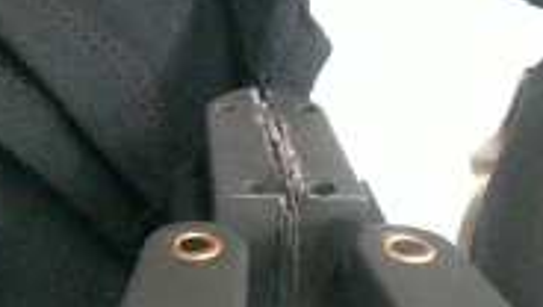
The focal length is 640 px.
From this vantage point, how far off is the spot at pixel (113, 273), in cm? 11.1 centimeters
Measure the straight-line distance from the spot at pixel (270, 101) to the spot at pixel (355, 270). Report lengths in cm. 4.7 centimeters
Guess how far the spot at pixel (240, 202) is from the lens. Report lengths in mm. 82 millimeters
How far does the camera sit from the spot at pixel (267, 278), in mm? 85 millimeters
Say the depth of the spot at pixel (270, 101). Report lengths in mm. 116 millimeters
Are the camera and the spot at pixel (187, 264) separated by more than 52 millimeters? yes
